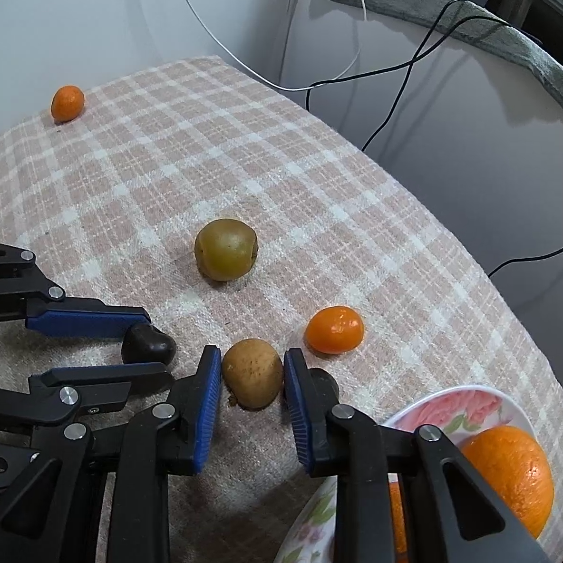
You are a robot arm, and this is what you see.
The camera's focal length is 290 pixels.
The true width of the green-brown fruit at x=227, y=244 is 3.2 centimeters.
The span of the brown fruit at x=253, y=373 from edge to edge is 2.4 centimeters.
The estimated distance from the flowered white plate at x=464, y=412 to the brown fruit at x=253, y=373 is 11.1 centimeters.
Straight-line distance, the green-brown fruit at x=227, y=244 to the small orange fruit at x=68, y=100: 24.3 centimeters.
